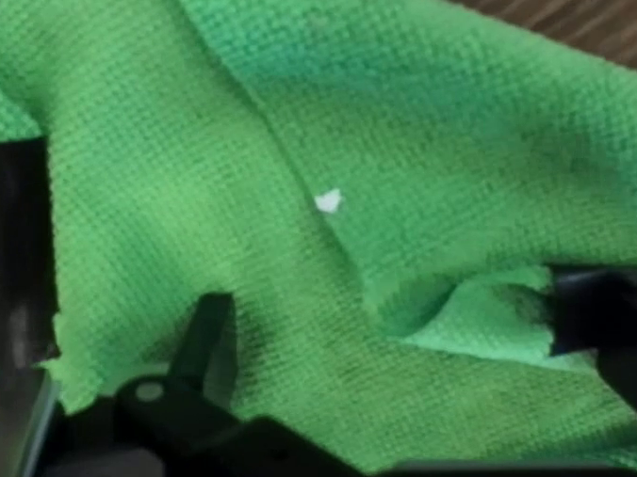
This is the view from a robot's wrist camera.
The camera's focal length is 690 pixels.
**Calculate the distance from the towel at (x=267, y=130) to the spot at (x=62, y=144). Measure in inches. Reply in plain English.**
The towel at (x=267, y=130) and the spot at (x=62, y=144) are 1.6 in apart.

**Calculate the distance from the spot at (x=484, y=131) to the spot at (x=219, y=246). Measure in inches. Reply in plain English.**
The spot at (x=484, y=131) and the spot at (x=219, y=246) are 2.3 in apart.

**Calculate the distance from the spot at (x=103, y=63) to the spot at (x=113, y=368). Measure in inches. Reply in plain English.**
The spot at (x=103, y=63) and the spot at (x=113, y=368) are 2.5 in apart.

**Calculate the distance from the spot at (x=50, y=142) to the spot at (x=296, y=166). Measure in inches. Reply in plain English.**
The spot at (x=50, y=142) and the spot at (x=296, y=166) are 1.9 in apart.

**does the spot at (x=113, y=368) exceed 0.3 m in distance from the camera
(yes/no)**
no

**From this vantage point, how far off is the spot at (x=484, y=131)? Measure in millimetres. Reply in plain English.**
Measured from the camera, the spot at (x=484, y=131) is 135 mm away.

